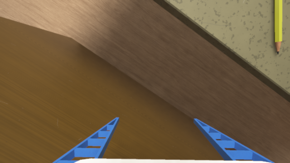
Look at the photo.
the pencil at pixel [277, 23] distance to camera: 200 millimeters
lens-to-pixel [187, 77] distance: 930 millimeters
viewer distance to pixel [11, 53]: 299 millimeters
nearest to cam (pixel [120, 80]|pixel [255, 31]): Pixel [255, 31]
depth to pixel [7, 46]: 314 millimeters
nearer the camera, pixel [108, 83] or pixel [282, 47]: Pixel [282, 47]
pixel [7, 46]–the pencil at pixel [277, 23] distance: 550 millimeters
